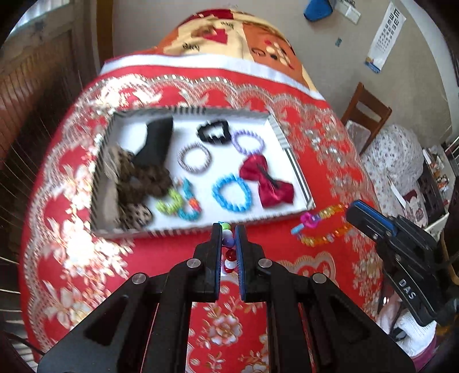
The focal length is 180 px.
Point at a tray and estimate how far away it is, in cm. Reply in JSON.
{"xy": [126, 130], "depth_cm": 28.3}
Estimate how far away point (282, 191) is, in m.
0.277
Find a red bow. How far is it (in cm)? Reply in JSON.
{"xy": [273, 192], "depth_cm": 27.2}
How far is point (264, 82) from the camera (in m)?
0.417
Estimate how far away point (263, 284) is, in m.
0.072
